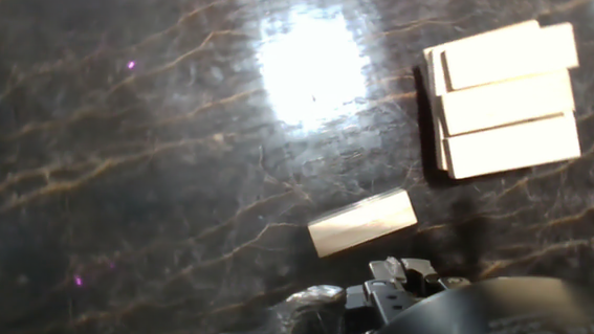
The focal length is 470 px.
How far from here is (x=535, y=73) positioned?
275 millimetres

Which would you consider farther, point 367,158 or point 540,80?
point 367,158

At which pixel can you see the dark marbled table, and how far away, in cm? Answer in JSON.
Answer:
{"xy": [132, 184], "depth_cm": 35.5}

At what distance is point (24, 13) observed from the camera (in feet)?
1.150

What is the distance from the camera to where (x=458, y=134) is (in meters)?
0.280

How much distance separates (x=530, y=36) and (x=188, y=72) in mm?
230

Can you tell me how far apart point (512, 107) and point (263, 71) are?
17.2cm

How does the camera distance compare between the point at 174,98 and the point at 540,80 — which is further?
the point at 174,98

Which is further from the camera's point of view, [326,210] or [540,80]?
[326,210]

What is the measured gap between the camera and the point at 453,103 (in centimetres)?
27.8

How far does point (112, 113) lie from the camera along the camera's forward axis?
35.3 centimetres

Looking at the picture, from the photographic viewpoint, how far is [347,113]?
0.349 m

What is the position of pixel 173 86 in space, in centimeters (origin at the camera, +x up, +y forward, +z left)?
(5.9, 35.1, 9.0)

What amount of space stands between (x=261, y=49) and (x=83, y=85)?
131mm

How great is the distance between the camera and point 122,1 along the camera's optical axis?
13.73 inches

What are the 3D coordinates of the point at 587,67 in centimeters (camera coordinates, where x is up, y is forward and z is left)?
(7.3, 34.3, -21.4)

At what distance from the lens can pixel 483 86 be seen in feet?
0.909

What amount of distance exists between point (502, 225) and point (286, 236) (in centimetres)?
16.2
